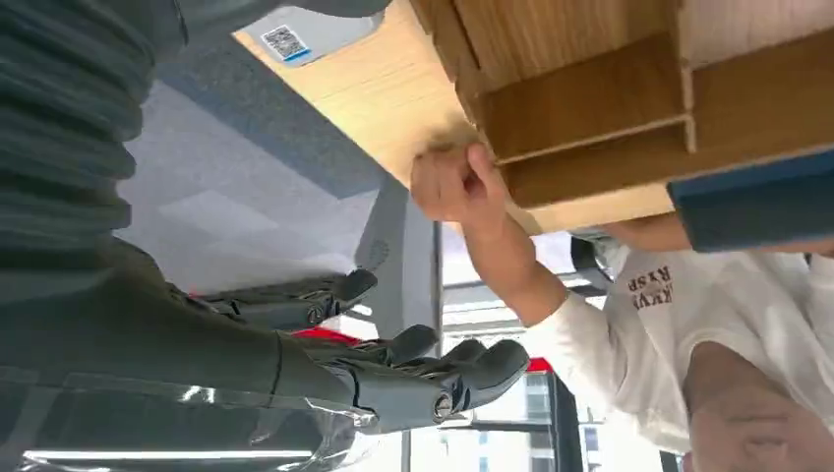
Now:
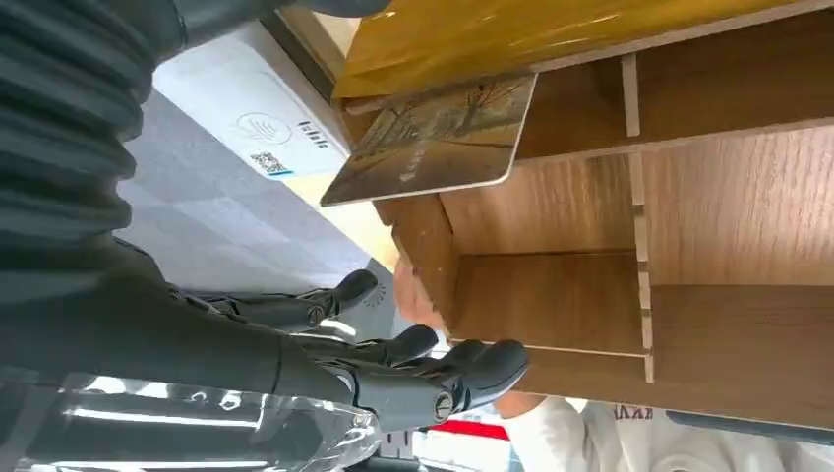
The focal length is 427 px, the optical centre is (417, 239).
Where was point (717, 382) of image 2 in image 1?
[759, 131]
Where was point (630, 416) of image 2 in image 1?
[651, 303]
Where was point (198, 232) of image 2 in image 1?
[189, 234]
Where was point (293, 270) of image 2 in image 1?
[291, 257]
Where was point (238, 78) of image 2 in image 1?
out of view
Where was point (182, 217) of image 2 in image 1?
[170, 221]
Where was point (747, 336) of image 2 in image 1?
[781, 87]
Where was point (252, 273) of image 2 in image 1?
[250, 267]
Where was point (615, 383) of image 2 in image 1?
[662, 162]
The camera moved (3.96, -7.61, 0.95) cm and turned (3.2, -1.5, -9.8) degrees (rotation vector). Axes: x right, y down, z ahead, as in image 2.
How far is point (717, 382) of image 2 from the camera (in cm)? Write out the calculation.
Match in image 1: (759, 131)
Lens distortion: small
Without the rotation = (759, 131) rotated by (-3.2, 1.5, 9.8) degrees = (786, 215)
Parallax in y = 215 - 382 = -167 px
Pixels from centre = 215 - 239 = -24 px
Depth = (focal length × move down - pixels from centre × move ahead) / parallax = (427 × (-7.61) - (-24) × 0.95) / (-167) = (-3249.47 - (-22.8)) / (-167) = -3226.67 / (-167) = 19.3 cm
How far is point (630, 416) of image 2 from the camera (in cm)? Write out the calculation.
Match in image 1: (651, 303)
Lens distortion: small
Without the rotation = (651, 303) rotated by (-3.2, 1.5, 9.8) degrees = (652, 370)
Parallax in y = 370 - 416 = -46 px
Pixels from centre = 370 - 239 = 131 px
Depth = (focal length × move down - pixels from centre × move ahead) / parallax = (427 × (-7.61) - 131 × 0.95) / (-46) = (-3249.47 - 124.45) / (-46) = -3373.92 / (-46) = 73.3 cm
